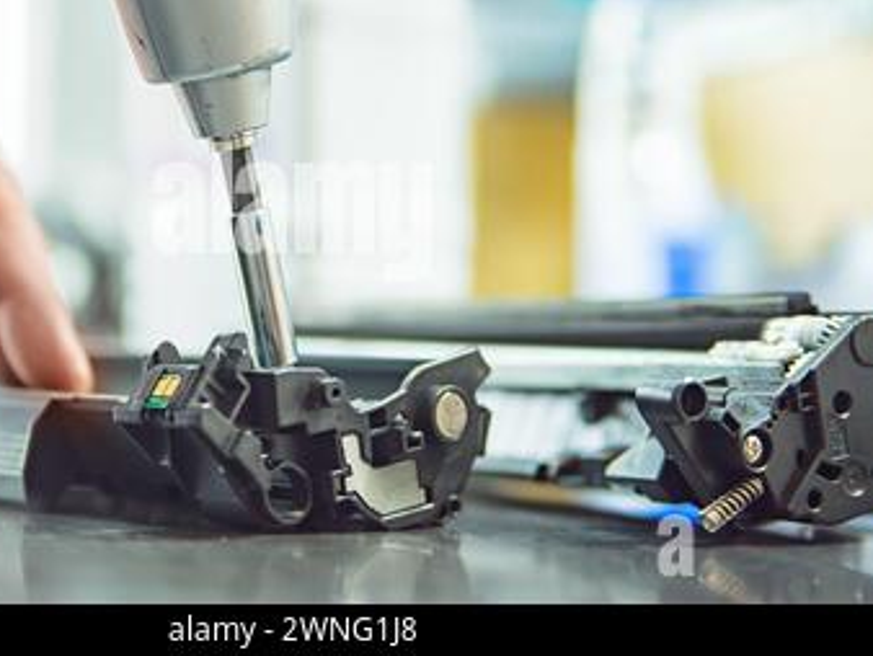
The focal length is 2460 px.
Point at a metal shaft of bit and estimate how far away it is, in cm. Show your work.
Pixel: (256, 259)
Edges: (236, 138), (280, 365)
Span in the image = √((280 − 236)² + (365 − 138)²) = 231 px
Physical span ≈ 5.5 cm
Distance = focal length × physical span ÷ span in the image = 2460 × 5.5 ÷ 231 = 58.6 cm
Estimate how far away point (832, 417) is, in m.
0.58
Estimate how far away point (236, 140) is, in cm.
57.8
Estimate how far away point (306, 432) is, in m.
0.57
